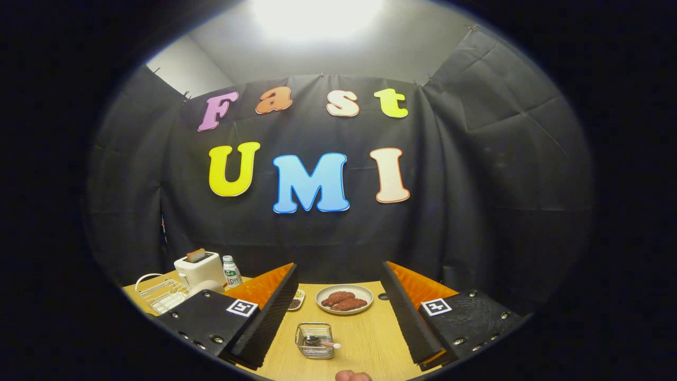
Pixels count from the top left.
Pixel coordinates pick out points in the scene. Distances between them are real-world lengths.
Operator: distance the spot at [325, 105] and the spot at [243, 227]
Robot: 818 millimeters
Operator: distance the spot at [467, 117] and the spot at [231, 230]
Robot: 1307 millimeters
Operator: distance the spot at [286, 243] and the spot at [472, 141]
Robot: 1002 millimeters
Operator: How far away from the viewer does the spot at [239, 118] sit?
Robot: 736 millimeters
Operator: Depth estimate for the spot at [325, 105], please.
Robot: 794 millimeters
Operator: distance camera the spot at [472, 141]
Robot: 584 millimeters
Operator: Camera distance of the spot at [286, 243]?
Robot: 731 millimeters
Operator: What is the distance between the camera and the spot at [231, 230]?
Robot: 701 millimeters
